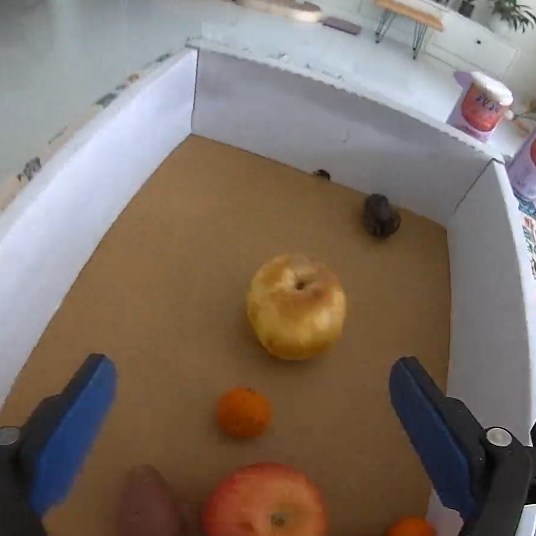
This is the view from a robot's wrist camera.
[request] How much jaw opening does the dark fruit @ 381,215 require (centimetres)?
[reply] Approx. 3.9 cm
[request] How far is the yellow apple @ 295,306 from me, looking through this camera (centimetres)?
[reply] Approx. 21.2 cm
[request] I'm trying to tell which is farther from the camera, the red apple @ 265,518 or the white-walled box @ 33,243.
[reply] The white-walled box
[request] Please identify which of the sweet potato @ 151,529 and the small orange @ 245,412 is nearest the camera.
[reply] The sweet potato
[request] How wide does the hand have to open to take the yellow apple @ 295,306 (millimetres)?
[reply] Approx. 62 mm
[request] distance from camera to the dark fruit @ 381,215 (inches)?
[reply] Approx. 11.8 in
